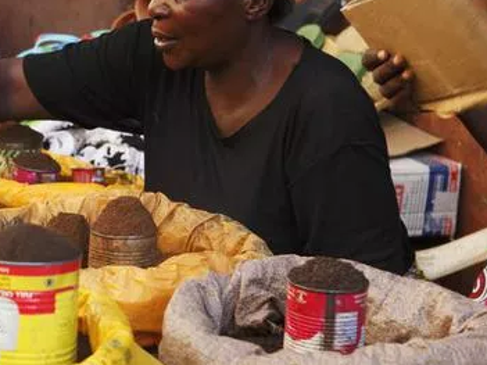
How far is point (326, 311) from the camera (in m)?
1.582
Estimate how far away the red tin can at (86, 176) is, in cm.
288.3
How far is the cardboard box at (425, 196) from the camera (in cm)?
415.6
